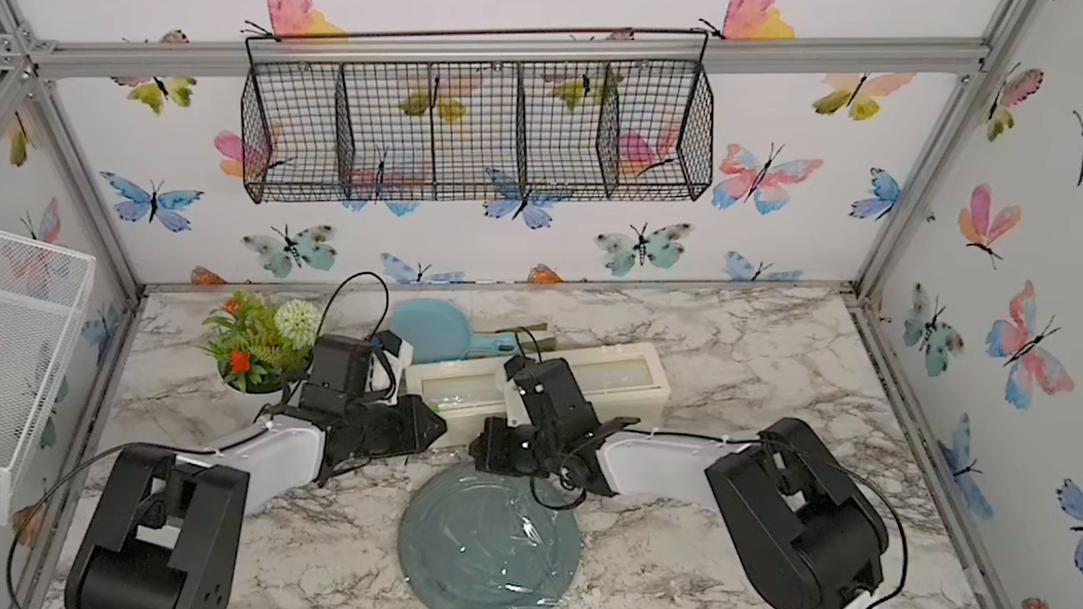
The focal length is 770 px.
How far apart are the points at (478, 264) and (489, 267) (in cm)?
1.9
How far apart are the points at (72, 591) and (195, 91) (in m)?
0.714
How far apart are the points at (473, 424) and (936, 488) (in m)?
0.629
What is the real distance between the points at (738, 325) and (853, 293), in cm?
22.5
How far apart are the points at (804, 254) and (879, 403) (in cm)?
27.0
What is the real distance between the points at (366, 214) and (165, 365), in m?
0.375
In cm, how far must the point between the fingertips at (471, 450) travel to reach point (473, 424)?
5.3
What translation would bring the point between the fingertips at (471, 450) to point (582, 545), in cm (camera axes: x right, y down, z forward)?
13.5, 11.0, -6.8
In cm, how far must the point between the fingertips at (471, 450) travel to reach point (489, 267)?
35.0
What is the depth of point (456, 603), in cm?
89.0
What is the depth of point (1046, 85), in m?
0.901
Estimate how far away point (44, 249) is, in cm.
78.0
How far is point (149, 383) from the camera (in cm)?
111.8
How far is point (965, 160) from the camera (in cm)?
104.0
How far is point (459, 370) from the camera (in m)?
1.030
